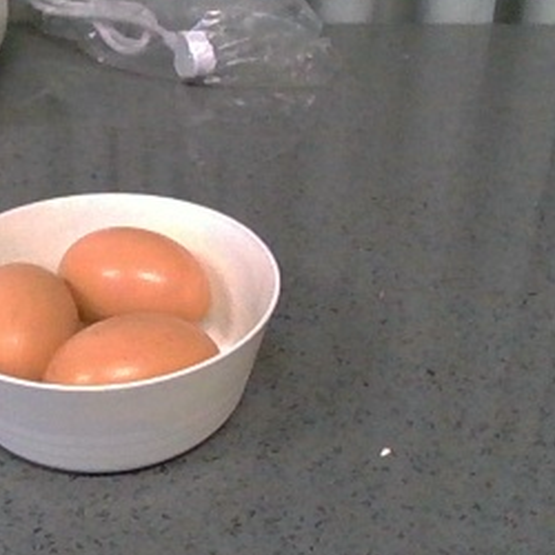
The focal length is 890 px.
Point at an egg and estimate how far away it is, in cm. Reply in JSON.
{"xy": [120, 271], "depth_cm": 31.1}
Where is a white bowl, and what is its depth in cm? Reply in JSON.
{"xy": [116, 427], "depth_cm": 25.6}
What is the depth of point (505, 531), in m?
0.257
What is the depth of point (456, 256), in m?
0.396
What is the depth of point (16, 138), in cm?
51.7
